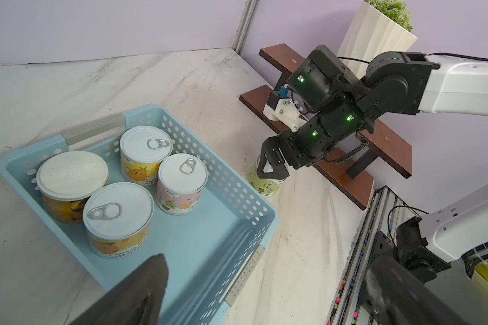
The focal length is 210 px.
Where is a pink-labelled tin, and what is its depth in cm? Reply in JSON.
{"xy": [183, 171], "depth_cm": 35.0}
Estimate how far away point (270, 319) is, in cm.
33.2
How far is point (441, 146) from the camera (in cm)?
61.2
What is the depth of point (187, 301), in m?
0.298
